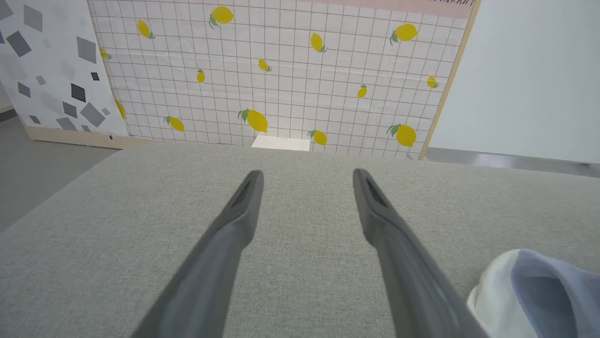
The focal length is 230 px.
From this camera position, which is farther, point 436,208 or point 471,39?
point 471,39

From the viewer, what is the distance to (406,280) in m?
0.061

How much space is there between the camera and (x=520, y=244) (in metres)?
0.244

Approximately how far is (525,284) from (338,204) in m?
0.187

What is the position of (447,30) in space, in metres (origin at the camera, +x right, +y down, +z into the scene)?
(0.474, -0.412, 0.707)

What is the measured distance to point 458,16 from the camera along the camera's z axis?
0.684m

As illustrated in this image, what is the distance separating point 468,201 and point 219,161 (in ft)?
1.206

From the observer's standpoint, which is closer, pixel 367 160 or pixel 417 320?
pixel 417 320

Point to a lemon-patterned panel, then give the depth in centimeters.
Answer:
(281, 71), 80.4 centimeters

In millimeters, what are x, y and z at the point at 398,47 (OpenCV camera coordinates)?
(328, -371, 741)

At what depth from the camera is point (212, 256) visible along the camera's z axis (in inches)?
2.57

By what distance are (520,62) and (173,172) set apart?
1.289 metres

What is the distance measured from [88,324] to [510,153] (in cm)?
154.2

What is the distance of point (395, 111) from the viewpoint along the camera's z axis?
85.1 centimetres

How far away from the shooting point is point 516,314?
179 millimetres

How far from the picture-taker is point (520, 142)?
1.065 meters

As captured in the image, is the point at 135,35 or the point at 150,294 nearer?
the point at 150,294

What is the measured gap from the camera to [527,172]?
0.408m
